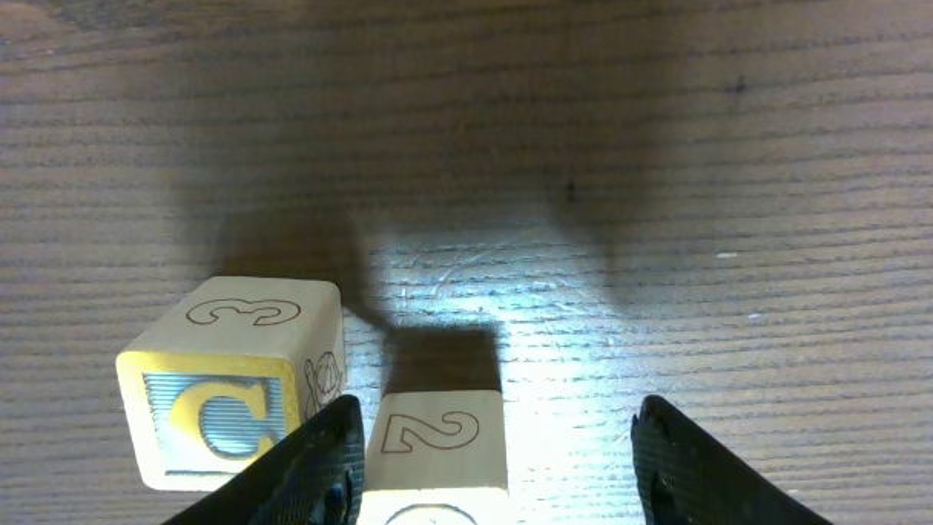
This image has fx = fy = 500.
> Determine the left-right offset of the yellow-faced cube located at [230, 370] from the fingertips.
left: 4.3 cm
> Gripper-frame vertical error to the yellow-faced cube located at [230, 370]?
up: 1.8 cm
> Say the depth of the white picture cube located at [435, 458].
roughly 10.0 cm
> to reach the white picture cube located at [435, 458] do the jaws go right? Yes or no?
no
